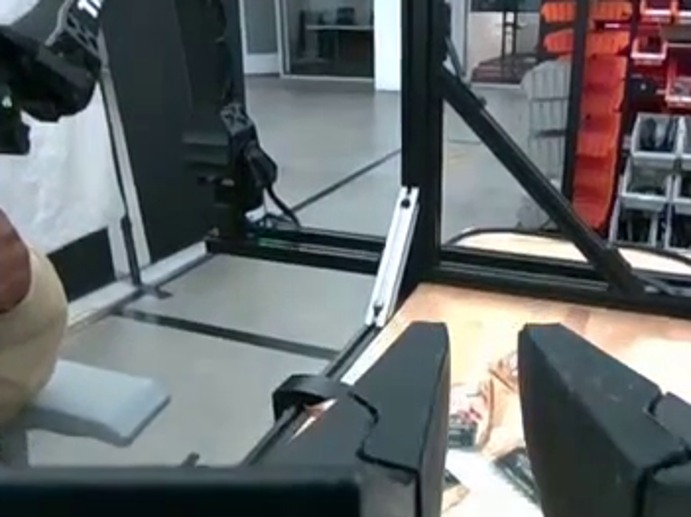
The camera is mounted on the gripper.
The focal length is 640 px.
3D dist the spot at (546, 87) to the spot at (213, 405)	1626 mm
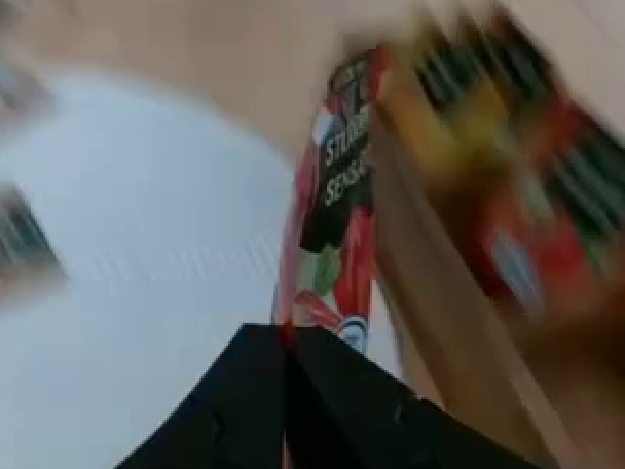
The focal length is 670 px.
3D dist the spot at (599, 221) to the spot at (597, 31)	286 mm
